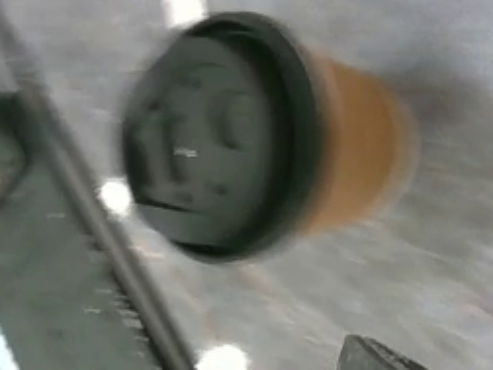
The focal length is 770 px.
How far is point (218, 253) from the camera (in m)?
0.271
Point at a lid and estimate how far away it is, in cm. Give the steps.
Position in the image: (224, 122)
Opposite edges: (221, 16), (221, 259)
Apparent size = 259 − 16 = 243 px
True size ≈ 8.3 cm
Depth = focal length × true size ÷ apparent size = 770 × 8.3 ÷ 243 = 26.3 cm
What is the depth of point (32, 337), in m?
0.507
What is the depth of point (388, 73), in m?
0.323
